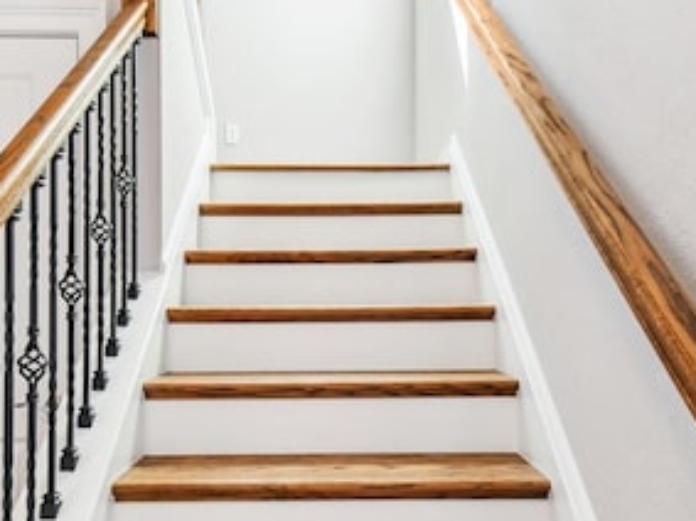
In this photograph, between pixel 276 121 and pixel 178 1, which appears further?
pixel 276 121

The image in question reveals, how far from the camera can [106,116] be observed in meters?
2.26

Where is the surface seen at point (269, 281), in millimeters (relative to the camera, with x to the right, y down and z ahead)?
(-239, 66, 2473)

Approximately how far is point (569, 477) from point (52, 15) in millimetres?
1960

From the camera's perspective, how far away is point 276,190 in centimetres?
307

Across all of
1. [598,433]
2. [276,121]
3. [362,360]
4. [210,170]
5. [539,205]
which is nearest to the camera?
[598,433]

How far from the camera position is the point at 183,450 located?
6.41 ft

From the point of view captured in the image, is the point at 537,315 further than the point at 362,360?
No

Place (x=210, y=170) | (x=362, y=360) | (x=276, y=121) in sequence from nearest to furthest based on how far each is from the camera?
(x=362, y=360) → (x=210, y=170) → (x=276, y=121)

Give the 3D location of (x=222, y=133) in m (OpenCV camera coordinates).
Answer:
(-0.70, -0.70, 4.59)

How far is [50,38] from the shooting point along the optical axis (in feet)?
8.15

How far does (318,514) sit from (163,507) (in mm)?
321

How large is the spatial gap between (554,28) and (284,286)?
1.10m

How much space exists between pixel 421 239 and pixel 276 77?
2.19 metres

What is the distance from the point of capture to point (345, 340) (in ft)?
7.37

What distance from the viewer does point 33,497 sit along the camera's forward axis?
1464 mm

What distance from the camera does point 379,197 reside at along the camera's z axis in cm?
305

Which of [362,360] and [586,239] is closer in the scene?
[586,239]

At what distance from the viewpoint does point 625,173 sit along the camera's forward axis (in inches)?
53.6

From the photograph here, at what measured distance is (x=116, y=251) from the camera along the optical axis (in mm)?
2184

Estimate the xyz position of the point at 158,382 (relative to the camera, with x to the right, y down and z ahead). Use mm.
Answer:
(-463, 299, 1975)

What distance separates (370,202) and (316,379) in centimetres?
111

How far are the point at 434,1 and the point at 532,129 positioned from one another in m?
2.41
